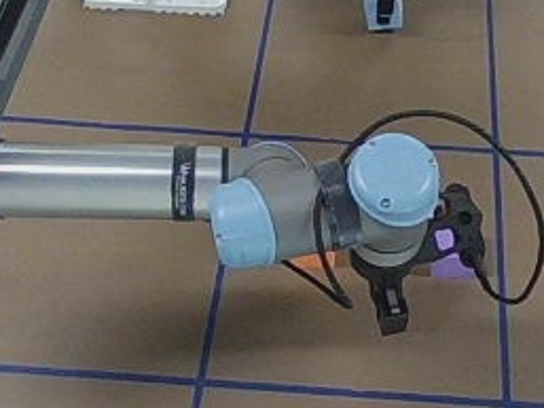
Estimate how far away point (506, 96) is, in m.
1.301
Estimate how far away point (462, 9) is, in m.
1.416
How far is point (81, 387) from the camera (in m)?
1.016
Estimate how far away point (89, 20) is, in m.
1.396
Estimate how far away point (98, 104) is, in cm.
128.3
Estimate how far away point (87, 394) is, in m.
1.009
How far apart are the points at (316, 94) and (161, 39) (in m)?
0.299
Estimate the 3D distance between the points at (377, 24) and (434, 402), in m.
0.649
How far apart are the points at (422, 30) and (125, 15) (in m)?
0.530
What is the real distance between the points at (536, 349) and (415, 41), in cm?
57.9
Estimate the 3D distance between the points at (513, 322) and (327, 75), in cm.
51.8
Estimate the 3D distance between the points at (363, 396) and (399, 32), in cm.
64.3
